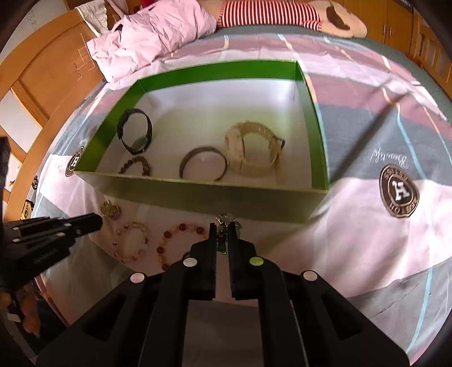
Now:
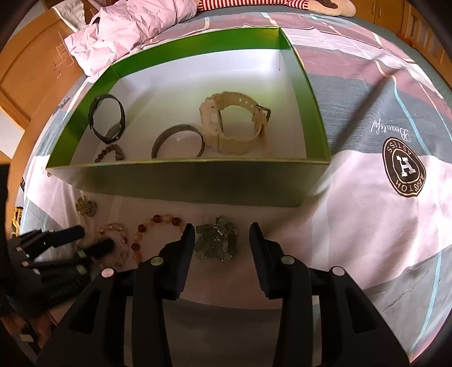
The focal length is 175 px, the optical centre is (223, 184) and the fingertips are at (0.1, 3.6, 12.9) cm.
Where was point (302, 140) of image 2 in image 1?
[309, 170]
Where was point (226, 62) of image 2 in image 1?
[247, 89]
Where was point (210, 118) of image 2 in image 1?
[236, 146]
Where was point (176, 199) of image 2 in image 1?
[201, 211]
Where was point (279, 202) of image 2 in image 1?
[287, 219]
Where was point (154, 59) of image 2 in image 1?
[180, 79]
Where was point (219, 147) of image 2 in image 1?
[240, 170]
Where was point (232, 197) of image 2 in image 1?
[250, 213]
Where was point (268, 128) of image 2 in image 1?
[282, 156]
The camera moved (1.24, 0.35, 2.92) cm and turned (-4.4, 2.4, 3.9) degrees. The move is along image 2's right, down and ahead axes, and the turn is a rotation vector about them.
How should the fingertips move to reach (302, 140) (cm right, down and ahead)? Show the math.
Same point in image 1: (309, 170)
Lens distortion: too large to triangulate
Estimated depth ≈ 11.7 cm
Right of the camera ≈ 5.9 cm
Down from the camera ≈ -3.2 cm
From the fingertips = (right, down, depth) − fingertips = (5.9, -3.2, 11.7) − (0.1, 3.6, 12.9) = (5.8, -6.8, -1.2) cm
Would closing now pinch that exact spot? no
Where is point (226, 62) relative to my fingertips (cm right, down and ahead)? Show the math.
Same point in image 1: (247, 89)
Lens distortion: too large to triangulate
Estimated depth ≈ 20.5 cm
Right of the camera ≈ 0.5 cm
Down from the camera ≈ -17.3 cm
From the fingertips = (right, down, depth) − fingertips = (0.5, -17.3, 20.5) − (0.1, 3.6, 12.9) = (0.4, -20.9, 7.6) cm
Would closing now pinch that exact spot? no
